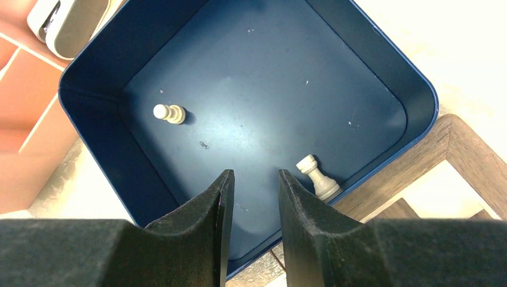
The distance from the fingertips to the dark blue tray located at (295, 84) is 86mm.
